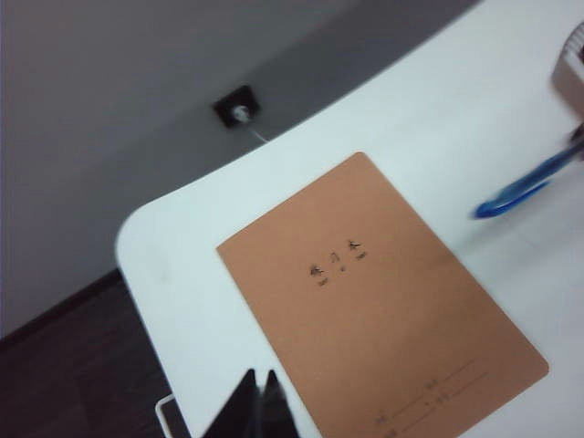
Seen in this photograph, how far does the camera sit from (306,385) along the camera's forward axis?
355 mm

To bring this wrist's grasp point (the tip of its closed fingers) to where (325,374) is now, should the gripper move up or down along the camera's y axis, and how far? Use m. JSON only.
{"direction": "down", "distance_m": 0.094}

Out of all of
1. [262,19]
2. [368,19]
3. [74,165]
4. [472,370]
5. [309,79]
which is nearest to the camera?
[472,370]

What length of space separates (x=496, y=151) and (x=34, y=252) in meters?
0.967

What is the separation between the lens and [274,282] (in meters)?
0.395

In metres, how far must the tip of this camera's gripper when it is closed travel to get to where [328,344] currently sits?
0.279

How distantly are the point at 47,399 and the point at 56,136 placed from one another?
79.2 centimetres

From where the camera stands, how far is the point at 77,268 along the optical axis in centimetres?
107.3

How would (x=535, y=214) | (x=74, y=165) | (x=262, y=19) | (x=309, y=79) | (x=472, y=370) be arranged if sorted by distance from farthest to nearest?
(x=309, y=79) > (x=74, y=165) > (x=262, y=19) > (x=535, y=214) > (x=472, y=370)

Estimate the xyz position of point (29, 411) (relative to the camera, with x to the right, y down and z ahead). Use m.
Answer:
(-0.734, 0.522, 1.123)

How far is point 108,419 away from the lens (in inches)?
42.06

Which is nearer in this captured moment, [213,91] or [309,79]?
[213,91]

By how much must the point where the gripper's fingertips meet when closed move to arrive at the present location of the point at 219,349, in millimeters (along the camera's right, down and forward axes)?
(-65, 82, 289)

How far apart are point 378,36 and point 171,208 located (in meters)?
0.684

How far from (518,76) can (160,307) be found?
42.8 cm

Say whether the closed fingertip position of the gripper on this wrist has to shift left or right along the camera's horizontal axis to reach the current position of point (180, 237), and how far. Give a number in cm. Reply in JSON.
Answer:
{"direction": "left", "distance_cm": 11.7}

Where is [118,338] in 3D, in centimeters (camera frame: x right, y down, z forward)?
(-49.8, 32.6, 114.1)

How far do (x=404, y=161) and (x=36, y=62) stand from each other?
554 mm

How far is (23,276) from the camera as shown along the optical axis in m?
0.987

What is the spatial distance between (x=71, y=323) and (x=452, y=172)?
1171mm

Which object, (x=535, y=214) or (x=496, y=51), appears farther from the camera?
(x=496, y=51)

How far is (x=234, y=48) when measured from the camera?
0.761 m

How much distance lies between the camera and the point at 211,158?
0.973 m

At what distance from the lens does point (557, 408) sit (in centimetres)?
31.0

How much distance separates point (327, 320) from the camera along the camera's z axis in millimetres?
370

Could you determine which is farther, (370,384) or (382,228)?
(382,228)

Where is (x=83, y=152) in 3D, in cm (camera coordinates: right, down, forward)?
(-40.6, -12.7, 78.3)
